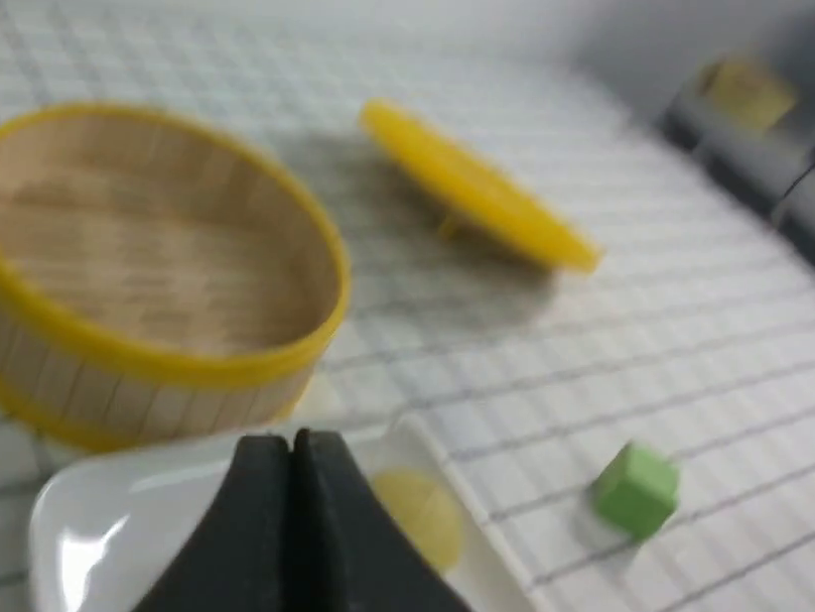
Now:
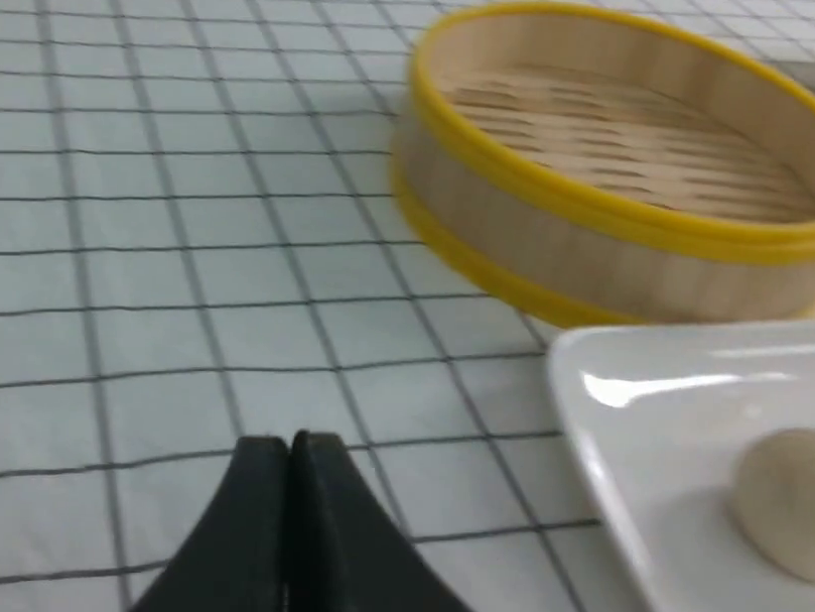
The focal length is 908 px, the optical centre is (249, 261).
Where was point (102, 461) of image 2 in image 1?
out of view
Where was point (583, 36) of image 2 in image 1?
[139, 138]
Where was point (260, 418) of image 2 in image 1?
out of view
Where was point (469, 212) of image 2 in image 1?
out of view
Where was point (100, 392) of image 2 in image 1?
out of view
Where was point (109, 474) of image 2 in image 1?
out of view
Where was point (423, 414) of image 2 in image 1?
out of view
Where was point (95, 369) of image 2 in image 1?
out of view
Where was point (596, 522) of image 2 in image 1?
out of view
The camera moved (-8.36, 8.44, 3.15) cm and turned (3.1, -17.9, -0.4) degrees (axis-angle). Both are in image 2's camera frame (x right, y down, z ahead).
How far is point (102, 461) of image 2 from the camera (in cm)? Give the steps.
Match in image 1: out of view, so can't triangulate
Depth by eye: about 31.3 cm
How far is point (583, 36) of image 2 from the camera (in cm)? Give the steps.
Match in image 1: (139, 138)
Lens distortion: small
Without the rotation = (139, 138) rotated by (-3.1, 17.9, 0.4) degrees = (426, 187)
Parallax in x = 426 - 583 = -157 px
Pixels from centre = 426 - 249 = 177 px
Depth = (focal length * move right - pixels from centre * move ahead) / parallax = (908 * (-8.36) - 177 * 3.15) / (-157) = (-7590.88 - 557.55) / (-157) = -8148.43 / (-157) = 51.9 cm
